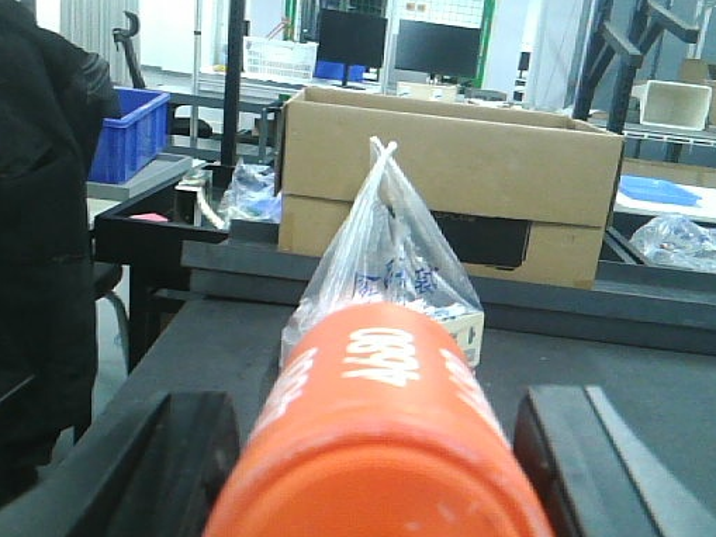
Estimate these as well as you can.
**Distance of the spot at (106, 166) from the lens in centimeters? Reply in plain English.**
I'd say 153.0 centimeters.

**If I drew a straight line from the cardboard box located at (452, 169) to the spot at (37, 238), how long would it be in centimeters? Reply in plain English.**
Roughly 60.6 centimeters in a straight line.

**Which is farther from the spot the photo was taken from, the orange cylindrical capacitor located at (381, 494) or the cardboard box located at (452, 169)? Reply in plain English.**
It would be the cardboard box.

**Can you measure the orange cylindrical capacitor located at (381, 494) to the spot at (528, 287) in centimeters? Reply in plain English.**
It comes to 91.2 centimeters.

**what is distance of the spot at (592, 63) to the camera
(Unit: centimeters) Reply in plain English.**
179.0 centimeters or so.

